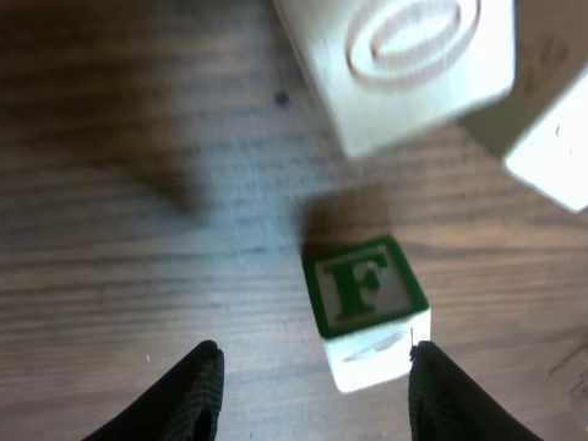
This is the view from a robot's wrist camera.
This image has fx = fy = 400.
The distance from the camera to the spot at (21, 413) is 15 centimetres.
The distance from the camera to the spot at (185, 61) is 8 centimetres.
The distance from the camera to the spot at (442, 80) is 6 centimetres.
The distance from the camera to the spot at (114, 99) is 8 centimetres.
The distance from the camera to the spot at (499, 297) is 16 centimetres.
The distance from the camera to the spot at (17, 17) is 7 centimetres.
